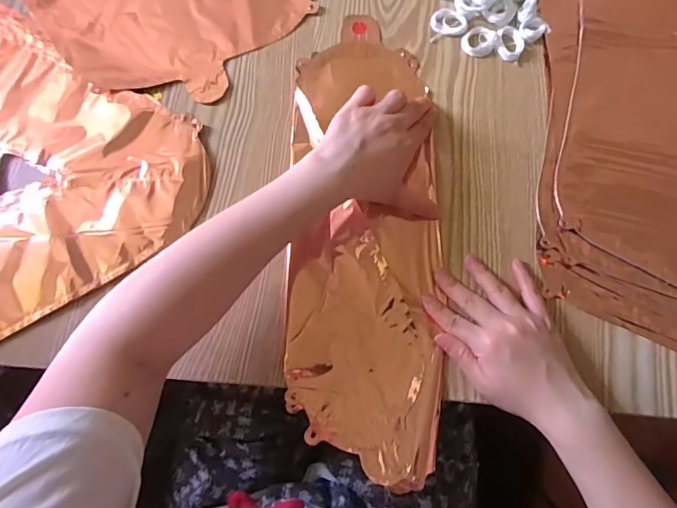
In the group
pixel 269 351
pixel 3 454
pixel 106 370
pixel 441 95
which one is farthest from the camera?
pixel 441 95

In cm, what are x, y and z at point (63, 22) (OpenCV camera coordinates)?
(-29.5, -25.0, 51.6)

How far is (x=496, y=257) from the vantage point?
0.426 m

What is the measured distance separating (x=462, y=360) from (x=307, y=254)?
0.166 metres

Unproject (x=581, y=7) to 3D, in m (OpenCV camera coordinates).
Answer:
(0.263, -0.267, 0.476)

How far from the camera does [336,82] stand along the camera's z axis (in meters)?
0.475

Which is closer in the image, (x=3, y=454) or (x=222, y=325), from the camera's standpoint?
(x=3, y=454)

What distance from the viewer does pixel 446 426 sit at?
50.7 cm

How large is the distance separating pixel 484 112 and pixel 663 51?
203 millimetres

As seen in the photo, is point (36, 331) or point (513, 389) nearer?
point (513, 389)

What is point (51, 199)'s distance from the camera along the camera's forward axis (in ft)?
1.533

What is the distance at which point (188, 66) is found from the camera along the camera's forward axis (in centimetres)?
49.0

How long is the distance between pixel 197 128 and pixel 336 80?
0.148m

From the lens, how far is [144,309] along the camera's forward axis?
1.067ft

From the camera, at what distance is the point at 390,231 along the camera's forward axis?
1.430ft

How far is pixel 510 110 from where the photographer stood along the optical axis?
46.1 centimetres

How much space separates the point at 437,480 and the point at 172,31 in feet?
1.824

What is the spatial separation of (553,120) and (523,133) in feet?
0.112

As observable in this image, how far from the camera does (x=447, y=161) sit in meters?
0.450

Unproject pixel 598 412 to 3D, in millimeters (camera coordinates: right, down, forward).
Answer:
(199, 121, 349)

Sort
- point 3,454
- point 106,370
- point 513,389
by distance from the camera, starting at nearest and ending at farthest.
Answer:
point 3,454 < point 106,370 < point 513,389

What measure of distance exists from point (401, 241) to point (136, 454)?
0.263m

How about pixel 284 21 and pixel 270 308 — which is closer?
pixel 270 308
